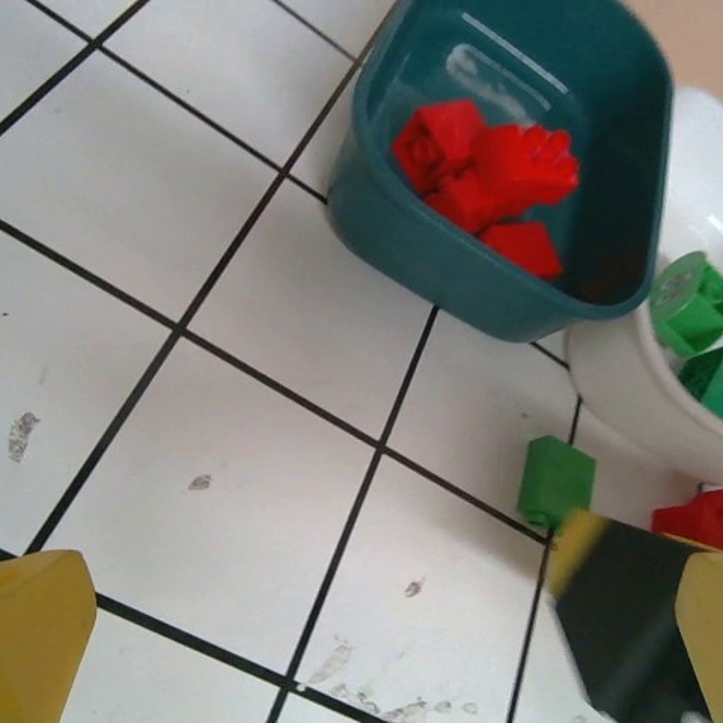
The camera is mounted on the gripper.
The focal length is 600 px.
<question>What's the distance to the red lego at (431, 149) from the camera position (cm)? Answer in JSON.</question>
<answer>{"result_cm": 30.3}</answer>
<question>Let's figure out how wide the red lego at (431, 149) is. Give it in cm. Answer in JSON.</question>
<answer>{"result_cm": 4.9}</answer>
